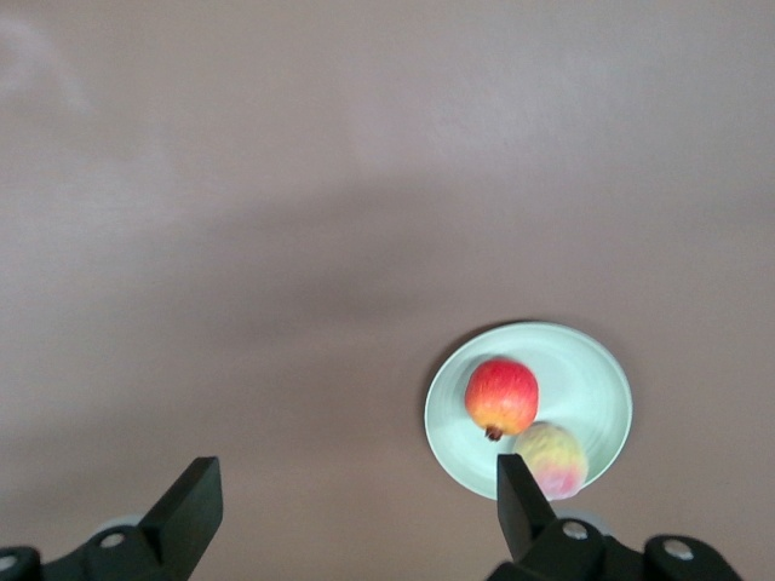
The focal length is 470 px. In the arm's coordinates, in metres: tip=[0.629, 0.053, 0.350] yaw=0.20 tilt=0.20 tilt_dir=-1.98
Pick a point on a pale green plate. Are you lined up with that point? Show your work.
Pale green plate: at (585, 396)
Where the gripper would land: (415, 256)
Offset right in the image ≈ 0.195 m
Offset up in the image ≈ -0.158 m
Image right, in the arm's axes = (cos(yaw), sin(yaw)) = (cos(0.20), sin(0.20)) = (0.980, 0.199)
Image up, in the arm's axes = (-sin(yaw), cos(yaw)) = (-0.199, 0.980)
Move = offset right × image right + offset up × image up = 0.195 × (0.980, 0.199) + (-0.158) × (-0.199, 0.980) = (0.223, -0.116) m
New position = tip + move = (0.629, 0.053) + (0.223, -0.116) = (0.852, -0.063) m
Length of the move = √(0.223² + (-0.116)²) = 0.251 m
Lined up (within 0.02 m)? 0.251 ≥ 0.02, so no
